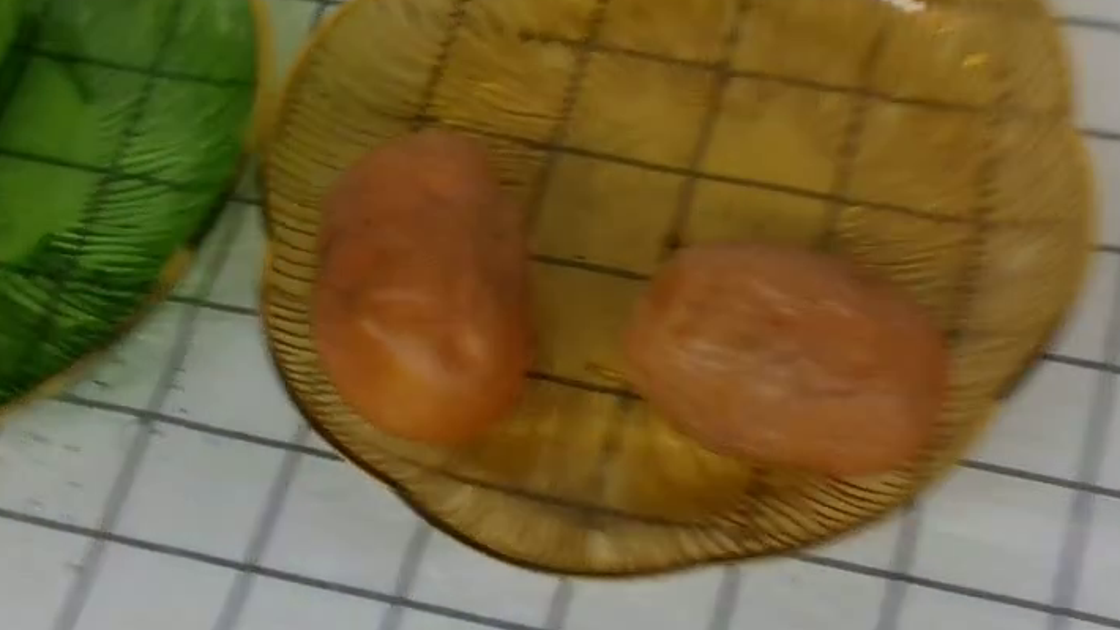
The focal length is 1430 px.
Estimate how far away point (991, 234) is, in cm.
44.2
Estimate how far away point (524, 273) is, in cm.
43.3
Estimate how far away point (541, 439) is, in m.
0.445
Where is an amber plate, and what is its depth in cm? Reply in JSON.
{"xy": [745, 54], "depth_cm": 48.5}
